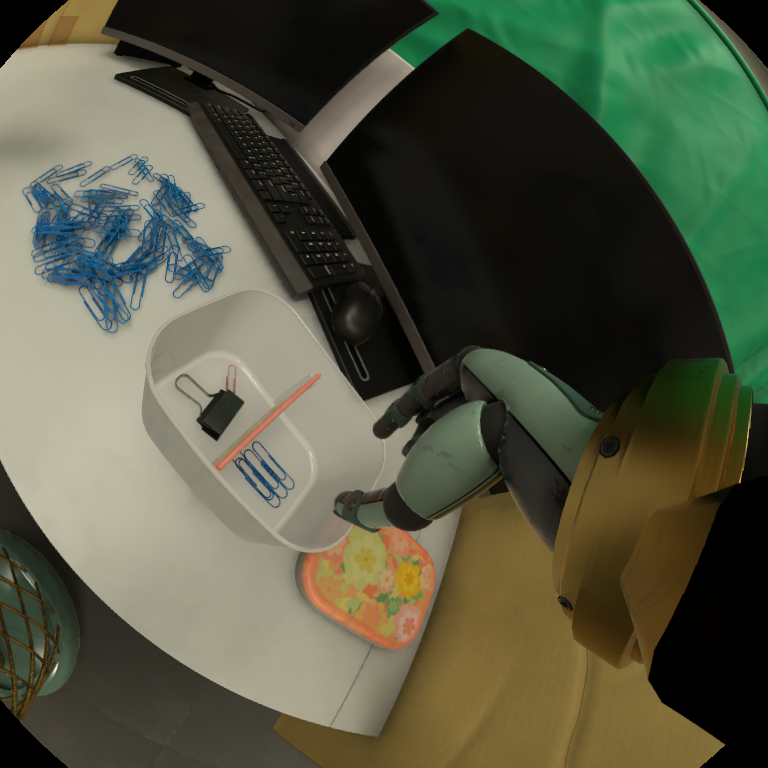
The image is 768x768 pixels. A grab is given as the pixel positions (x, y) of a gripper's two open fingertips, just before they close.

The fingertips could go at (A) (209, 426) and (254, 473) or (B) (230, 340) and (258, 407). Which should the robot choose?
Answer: A

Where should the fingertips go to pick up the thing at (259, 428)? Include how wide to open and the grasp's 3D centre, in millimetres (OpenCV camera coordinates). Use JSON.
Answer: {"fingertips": [[233, 414], [251, 470]], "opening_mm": 37, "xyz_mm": [-88, 36, 168]}

